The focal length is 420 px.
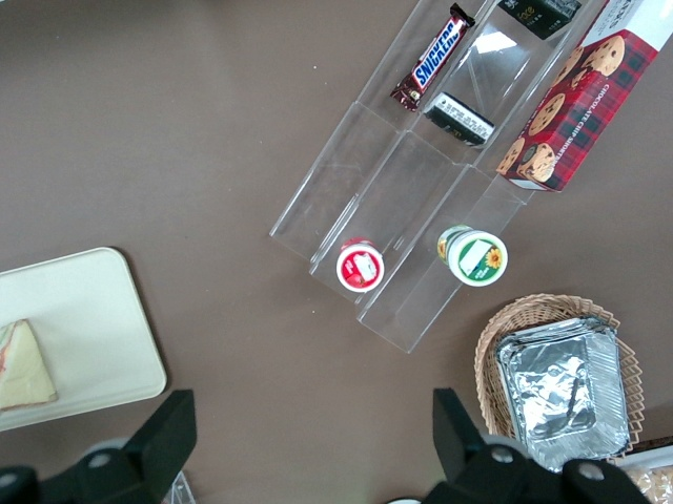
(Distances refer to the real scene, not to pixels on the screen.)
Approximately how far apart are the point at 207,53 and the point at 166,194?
0.207 meters

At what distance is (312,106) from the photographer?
588mm

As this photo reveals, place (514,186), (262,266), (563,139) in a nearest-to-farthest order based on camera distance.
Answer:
(563,139) → (514,186) → (262,266)

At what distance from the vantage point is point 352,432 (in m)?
0.671

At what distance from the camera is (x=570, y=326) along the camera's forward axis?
22.91 inches

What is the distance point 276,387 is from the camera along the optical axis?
0.661 meters

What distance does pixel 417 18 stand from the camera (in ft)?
1.844

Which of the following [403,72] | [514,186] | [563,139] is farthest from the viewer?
[403,72]

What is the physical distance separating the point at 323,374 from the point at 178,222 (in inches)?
12.66

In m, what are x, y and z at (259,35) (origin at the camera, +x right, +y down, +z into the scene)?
(-0.114, -0.292, 0.572)

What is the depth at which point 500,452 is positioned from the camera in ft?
0.332

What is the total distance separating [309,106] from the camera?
588mm

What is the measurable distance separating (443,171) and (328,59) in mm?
225

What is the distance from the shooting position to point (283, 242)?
2.049 feet

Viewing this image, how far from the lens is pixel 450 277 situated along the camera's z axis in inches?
21.09

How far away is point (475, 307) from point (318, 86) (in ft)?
1.312

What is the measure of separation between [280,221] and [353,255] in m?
0.224

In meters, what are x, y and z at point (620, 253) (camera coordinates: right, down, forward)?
(0.409, 0.007, 0.620)

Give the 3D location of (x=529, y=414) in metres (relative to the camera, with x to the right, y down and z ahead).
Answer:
(0.257, 0.229, 0.579)

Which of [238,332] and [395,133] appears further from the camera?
[238,332]

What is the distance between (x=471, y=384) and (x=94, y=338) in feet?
1.957

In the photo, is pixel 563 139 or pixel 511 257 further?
pixel 511 257

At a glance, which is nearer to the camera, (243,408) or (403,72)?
(403,72)
